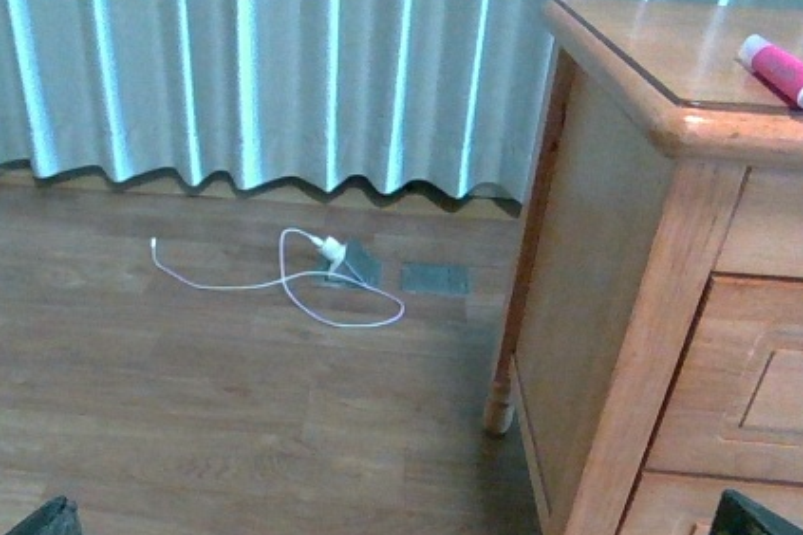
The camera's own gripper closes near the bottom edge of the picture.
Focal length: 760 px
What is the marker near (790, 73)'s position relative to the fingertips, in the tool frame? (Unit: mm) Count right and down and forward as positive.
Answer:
(+248, -7, +354)
